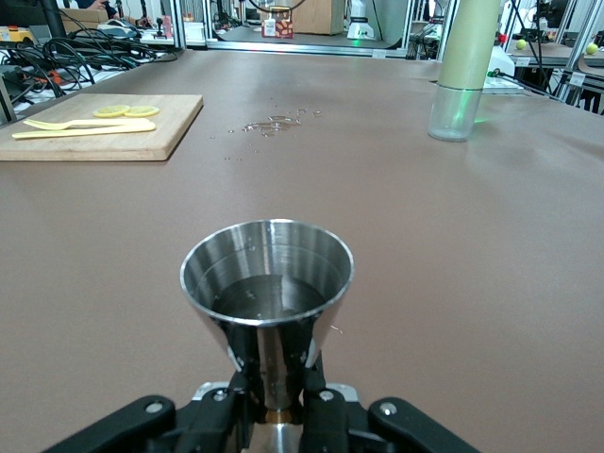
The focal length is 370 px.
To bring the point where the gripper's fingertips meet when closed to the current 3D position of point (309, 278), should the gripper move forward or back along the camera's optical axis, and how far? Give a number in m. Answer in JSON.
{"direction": "back", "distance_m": 0.037}

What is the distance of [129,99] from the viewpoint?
2.298ft

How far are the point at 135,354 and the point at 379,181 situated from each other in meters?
0.337

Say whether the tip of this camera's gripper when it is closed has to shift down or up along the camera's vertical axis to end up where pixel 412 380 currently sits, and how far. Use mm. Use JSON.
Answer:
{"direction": "down", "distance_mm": 24}

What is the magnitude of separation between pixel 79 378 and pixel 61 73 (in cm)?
97.9

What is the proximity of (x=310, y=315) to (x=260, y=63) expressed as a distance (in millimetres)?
1408

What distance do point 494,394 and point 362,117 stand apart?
2.024 ft

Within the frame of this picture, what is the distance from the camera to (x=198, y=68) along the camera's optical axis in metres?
1.182

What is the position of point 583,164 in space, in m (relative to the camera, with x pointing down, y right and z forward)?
(-0.100, 0.422, 0.549)

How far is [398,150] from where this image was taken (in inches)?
22.13

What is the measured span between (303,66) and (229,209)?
1127mm

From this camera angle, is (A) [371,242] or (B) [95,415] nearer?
(B) [95,415]

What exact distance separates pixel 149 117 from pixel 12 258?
1.199ft

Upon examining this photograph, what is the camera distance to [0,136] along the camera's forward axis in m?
0.487

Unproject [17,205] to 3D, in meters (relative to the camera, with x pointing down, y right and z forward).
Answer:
(-0.025, -0.290, 0.365)

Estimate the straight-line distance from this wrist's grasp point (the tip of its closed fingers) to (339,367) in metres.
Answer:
0.062

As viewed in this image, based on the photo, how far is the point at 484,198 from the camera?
42.9 centimetres

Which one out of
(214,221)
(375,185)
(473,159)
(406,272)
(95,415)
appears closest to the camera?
(95,415)

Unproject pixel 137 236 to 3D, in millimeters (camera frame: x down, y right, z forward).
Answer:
(5, -150, 326)

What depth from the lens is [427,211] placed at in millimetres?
391

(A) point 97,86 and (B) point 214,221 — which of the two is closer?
(B) point 214,221

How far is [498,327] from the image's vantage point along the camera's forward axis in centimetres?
24.9

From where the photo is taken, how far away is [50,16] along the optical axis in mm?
1097

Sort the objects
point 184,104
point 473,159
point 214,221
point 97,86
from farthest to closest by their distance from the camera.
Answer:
1. point 97,86
2. point 184,104
3. point 473,159
4. point 214,221

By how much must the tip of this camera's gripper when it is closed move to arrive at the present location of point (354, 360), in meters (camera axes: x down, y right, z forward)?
(0.016, 0.040, 0.056)

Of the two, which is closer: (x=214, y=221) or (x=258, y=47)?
(x=214, y=221)

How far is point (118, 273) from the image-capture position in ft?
0.920
